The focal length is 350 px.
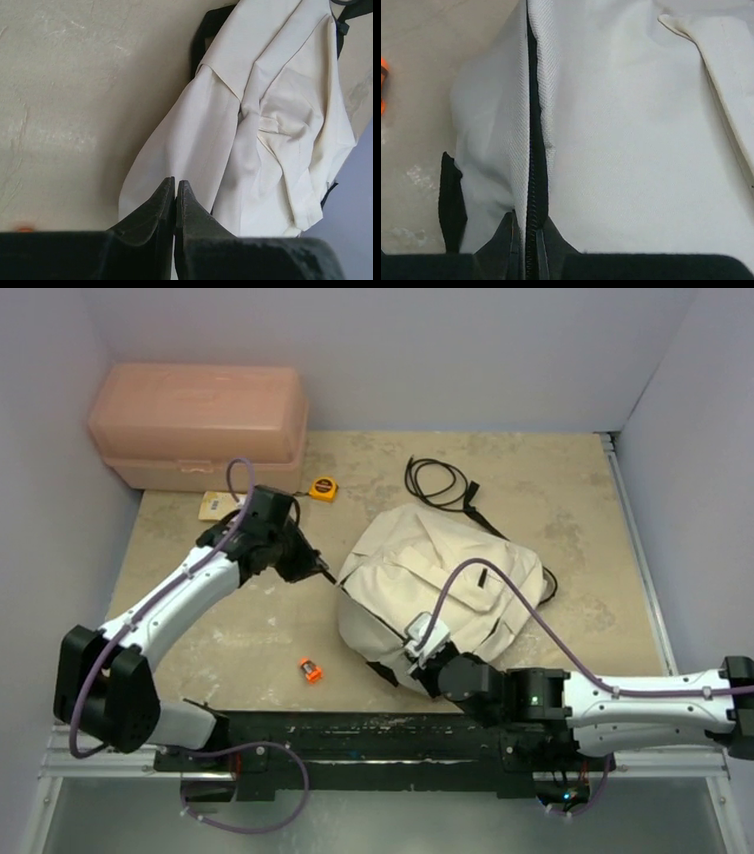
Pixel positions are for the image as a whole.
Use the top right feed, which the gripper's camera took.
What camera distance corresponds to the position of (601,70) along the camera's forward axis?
0.22 meters

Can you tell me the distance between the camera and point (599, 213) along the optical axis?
0.620 feet

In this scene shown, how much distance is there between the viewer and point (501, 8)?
1.189ft

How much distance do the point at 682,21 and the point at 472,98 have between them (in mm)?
164

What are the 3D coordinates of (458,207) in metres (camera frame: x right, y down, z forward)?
(-0.069, 0.042, 0.212)

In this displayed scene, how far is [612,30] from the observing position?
0.749ft

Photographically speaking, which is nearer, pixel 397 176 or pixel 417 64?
pixel 397 176

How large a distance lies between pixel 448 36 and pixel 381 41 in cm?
6.4

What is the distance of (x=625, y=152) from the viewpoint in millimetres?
208

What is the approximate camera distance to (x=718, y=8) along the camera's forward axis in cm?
36.5

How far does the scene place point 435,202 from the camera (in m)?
0.27

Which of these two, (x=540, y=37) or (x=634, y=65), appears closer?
(x=540, y=37)

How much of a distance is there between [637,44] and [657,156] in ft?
0.25

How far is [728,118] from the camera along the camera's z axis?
0.23 meters

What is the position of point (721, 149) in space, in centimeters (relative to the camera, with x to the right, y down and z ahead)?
(9.4, 0.6, 22.3)

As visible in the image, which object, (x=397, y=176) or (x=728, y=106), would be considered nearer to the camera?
(x=728, y=106)

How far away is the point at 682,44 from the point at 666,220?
124 mm
